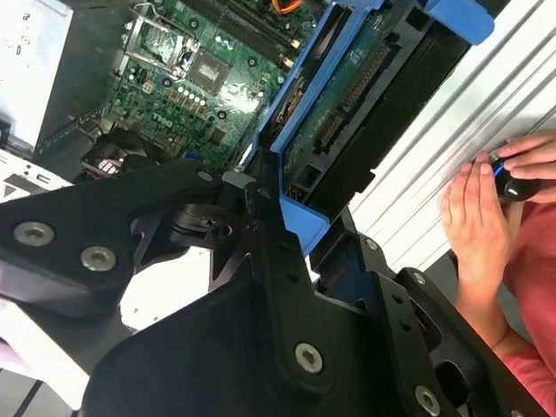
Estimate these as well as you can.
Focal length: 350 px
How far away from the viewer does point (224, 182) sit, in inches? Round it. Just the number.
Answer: 5
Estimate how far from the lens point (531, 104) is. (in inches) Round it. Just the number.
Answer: 18
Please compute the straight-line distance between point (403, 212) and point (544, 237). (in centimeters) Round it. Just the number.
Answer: 29
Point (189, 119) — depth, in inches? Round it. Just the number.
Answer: 17
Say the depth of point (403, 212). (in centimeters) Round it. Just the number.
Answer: 54
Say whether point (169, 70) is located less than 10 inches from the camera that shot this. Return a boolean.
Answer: false
